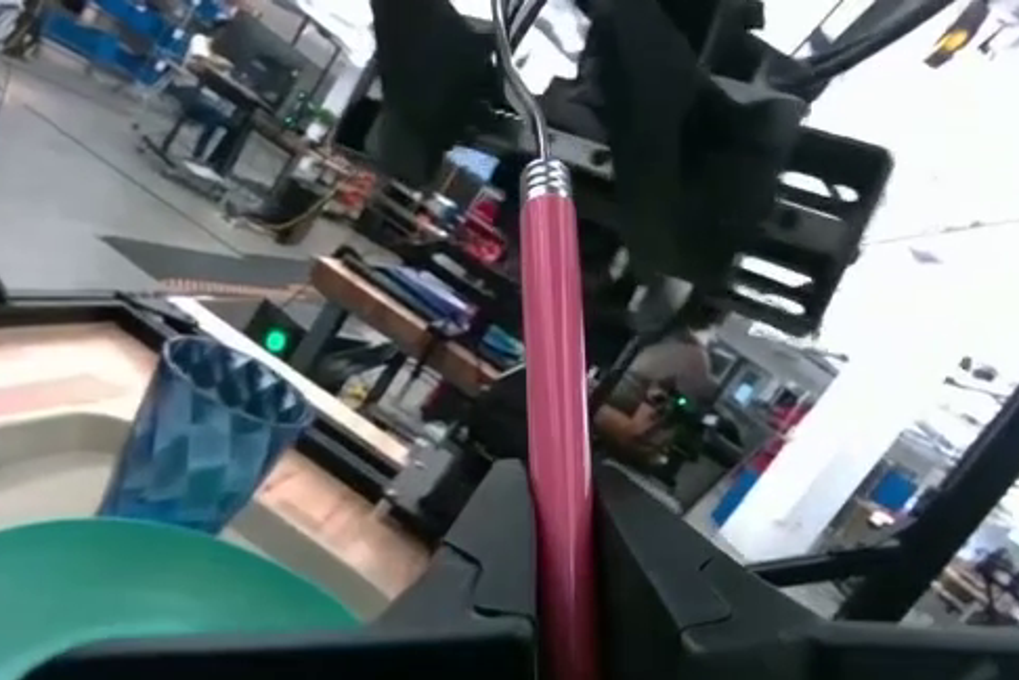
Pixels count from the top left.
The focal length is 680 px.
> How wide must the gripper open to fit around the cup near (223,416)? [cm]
7.4 centimeters
